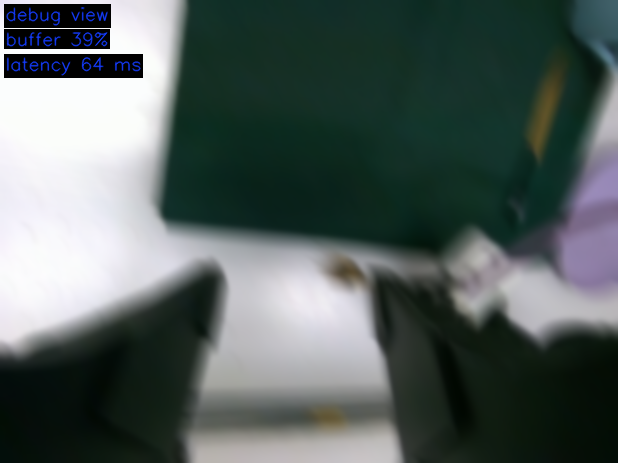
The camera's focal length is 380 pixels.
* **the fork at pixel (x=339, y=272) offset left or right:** right: 3.7 cm
